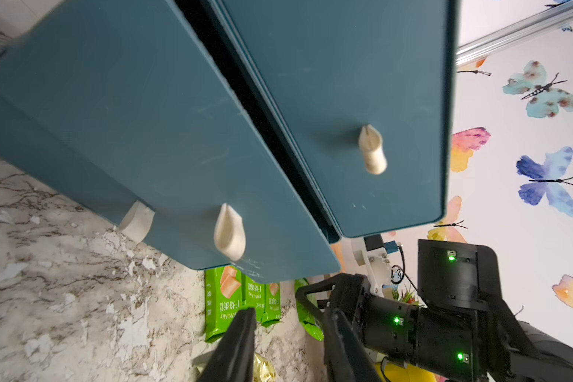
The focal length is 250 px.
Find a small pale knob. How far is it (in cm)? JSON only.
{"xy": [370, 136], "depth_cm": 11.0}
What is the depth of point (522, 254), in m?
0.501
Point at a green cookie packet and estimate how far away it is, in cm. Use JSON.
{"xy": [222, 278], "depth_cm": 26.3}
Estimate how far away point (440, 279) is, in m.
0.228
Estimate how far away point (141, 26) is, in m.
0.068
